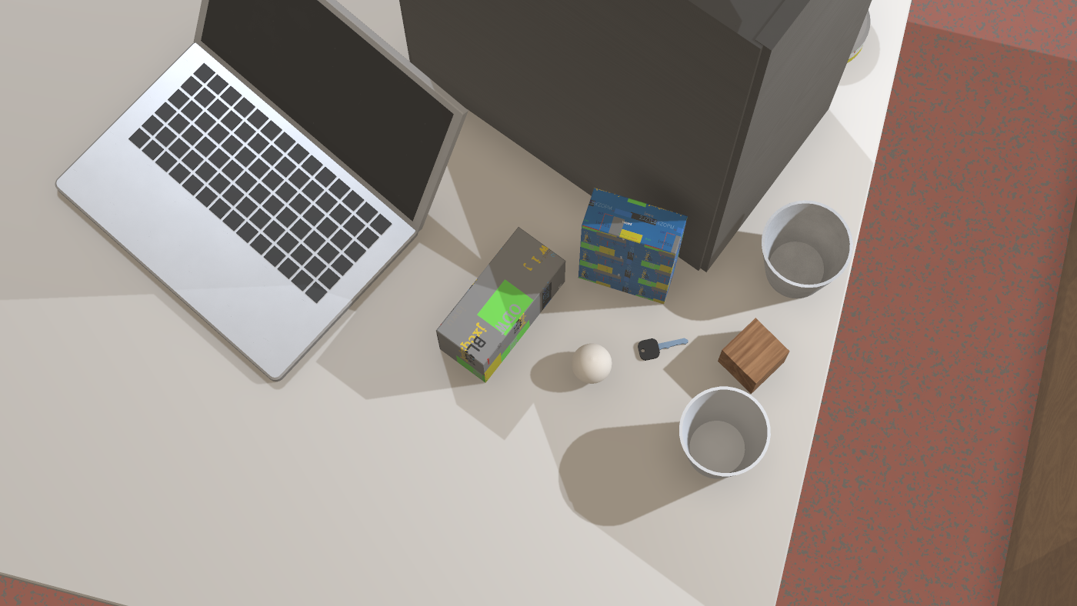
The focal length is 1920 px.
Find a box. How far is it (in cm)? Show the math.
Location: (630, 245)
Opposite edges: (581, 231), (676, 260)
Size in pixels = √((676 - 581)² + (260 - 231)²) = 99 px
Physical size ≈ 9.2 cm
Distance from the camera = focal length × physical size / size in pixels = 1920 × 9.2 / 99 = 178.4 cm
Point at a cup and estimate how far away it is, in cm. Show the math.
Location: (724, 432)
Opposite edges: (704, 390), (745, 472)
Size in pixels = √((745 - 704)² + (472 - 390)²) = 92 px
Physical size ≈ 9.3 cm
Distance from the camera = focal length × physical size / size in pixels = 1920 × 9.3 / 92 = 194.1 cm
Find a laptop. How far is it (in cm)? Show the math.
Location: (271, 171)
Opposite edges: (163, 73), (391, 263)
Size in pixels = √((391 - 163)² + (263 - 73)²) = 297 px
Physical size ≈ 31.4 cm
Distance from the camera = focal length × physical size / size in pixels = 1920 × 31.4 / 297 = 203.0 cm
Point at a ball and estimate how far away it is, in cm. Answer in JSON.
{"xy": [591, 363], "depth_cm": 186.2}
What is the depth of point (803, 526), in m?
2.479
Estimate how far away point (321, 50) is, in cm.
185.4
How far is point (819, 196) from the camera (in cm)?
194.8
